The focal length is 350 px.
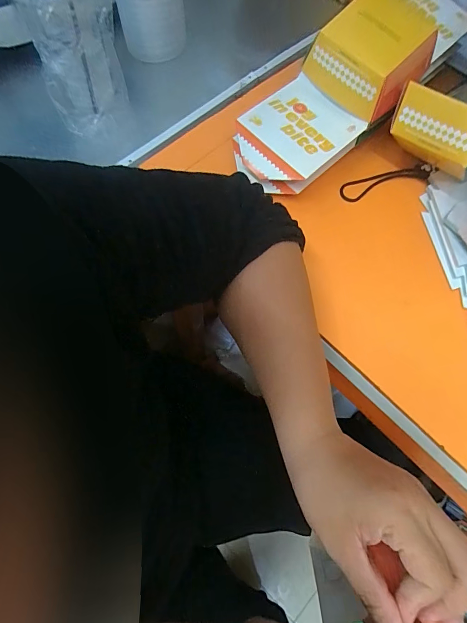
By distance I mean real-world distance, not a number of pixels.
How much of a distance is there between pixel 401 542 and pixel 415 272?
304 millimetres

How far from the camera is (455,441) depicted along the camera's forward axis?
334 millimetres

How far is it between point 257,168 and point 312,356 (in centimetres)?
22.7

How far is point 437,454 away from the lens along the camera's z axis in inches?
13.25

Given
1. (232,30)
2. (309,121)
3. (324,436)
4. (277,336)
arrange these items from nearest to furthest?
1. (324,436)
2. (277,336)
3. (309,121)
4. (232,30)

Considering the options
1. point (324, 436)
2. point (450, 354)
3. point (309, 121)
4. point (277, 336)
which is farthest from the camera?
point (309, 121)

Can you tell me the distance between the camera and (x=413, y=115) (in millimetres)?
382

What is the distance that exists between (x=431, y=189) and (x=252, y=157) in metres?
0.229

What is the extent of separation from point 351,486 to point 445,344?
232 mm

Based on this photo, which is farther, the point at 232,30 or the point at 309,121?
the point at 232,30

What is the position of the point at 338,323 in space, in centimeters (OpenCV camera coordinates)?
(11.4, 1.4, 37.9)

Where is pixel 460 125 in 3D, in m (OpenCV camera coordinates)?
(0.227, -0.184, 0.358)

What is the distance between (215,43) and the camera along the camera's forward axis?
0.816 meters

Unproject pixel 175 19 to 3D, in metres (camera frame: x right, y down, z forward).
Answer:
(-0.081, -0.409, 0.503)

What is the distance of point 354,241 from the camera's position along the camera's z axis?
1.384 feet

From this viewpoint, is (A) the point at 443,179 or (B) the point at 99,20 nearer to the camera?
(B) the point at 99,20

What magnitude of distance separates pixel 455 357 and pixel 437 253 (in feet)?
0.418

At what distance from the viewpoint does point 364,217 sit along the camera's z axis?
0.433 meters

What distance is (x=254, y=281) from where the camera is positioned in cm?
29.9

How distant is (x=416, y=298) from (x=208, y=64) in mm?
787

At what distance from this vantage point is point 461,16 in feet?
1.510

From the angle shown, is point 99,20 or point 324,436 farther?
point 99,20

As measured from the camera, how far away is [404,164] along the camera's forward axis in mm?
454
